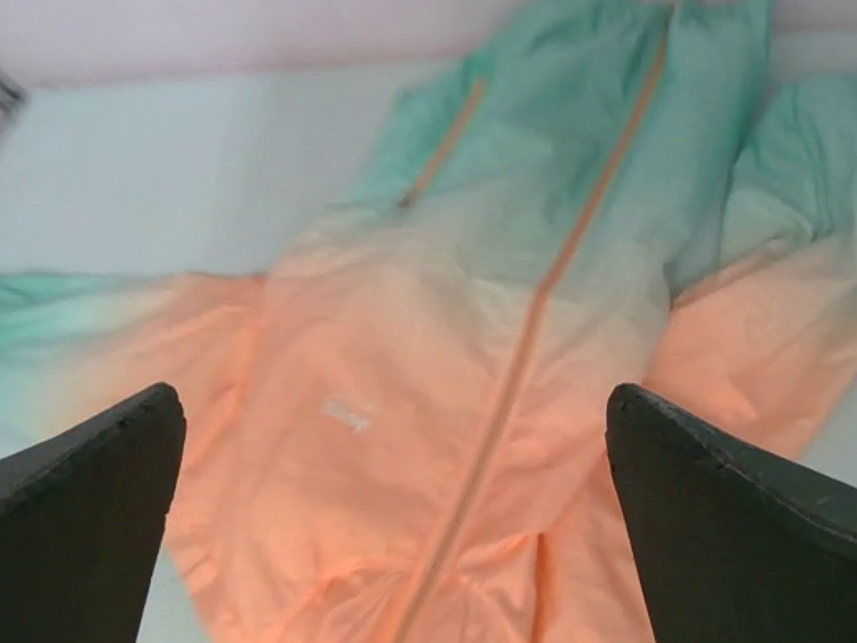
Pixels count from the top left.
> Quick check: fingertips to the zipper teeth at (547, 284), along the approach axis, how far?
11.7 inches
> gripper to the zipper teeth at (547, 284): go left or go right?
right
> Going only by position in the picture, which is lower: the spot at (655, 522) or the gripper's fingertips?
the spot at (655, 522)
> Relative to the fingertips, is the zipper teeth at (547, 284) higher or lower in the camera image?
higher
